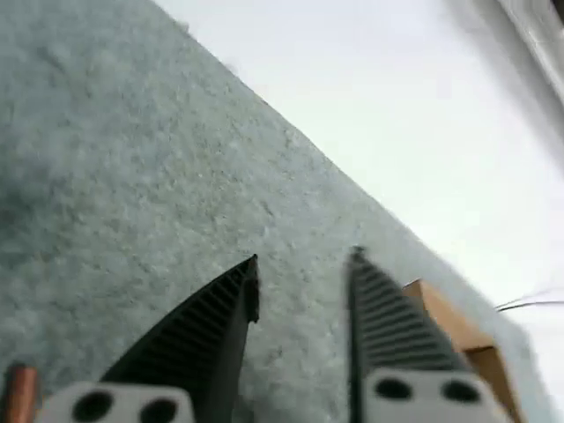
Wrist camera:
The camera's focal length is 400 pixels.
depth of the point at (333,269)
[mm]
approximately 377 mm
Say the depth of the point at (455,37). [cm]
approximately 40.6 cm
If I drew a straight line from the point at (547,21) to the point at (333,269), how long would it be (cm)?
approximately 31.8 cm
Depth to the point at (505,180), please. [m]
approximately 0.522 m
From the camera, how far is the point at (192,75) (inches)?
approximately 14.9 in
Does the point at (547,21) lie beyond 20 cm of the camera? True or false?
true
